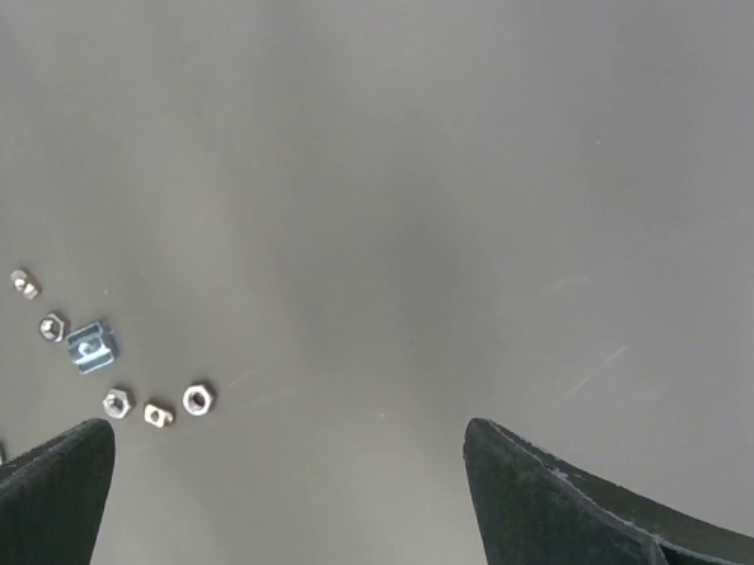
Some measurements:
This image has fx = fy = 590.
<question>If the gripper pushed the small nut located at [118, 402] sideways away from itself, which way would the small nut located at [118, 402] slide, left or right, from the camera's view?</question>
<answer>left</answer>
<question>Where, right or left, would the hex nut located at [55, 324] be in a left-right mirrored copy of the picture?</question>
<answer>right</answer>
